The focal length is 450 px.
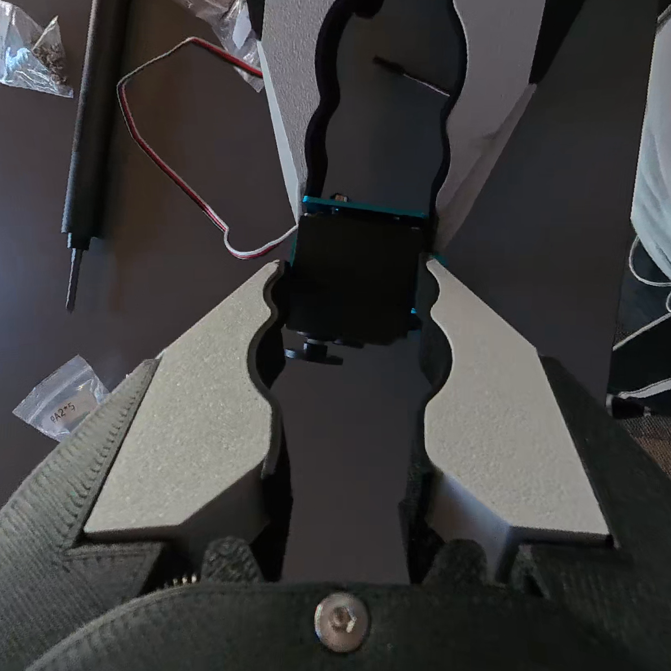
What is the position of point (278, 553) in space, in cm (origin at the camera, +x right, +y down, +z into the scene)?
(-2.6, 10.1, 22.2)

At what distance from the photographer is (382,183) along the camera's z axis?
0.663 ft

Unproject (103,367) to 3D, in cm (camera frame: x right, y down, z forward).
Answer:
(-12.0, 1.5, 24.6)

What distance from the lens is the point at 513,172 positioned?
186mm

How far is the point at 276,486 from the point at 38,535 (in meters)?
0.033

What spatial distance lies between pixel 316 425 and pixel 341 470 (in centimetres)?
2.3

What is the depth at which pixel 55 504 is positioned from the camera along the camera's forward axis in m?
0.070

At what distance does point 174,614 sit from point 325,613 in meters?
0.017

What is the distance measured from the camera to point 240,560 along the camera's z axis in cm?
6.2

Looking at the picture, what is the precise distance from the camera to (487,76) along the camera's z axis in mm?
122

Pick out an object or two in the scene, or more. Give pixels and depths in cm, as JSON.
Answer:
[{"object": "long black screwdriver", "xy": [96, 90], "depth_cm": 22.4}]

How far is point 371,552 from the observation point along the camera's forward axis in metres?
0.212

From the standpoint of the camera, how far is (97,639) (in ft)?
0.173

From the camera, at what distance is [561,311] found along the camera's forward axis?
0.185 m
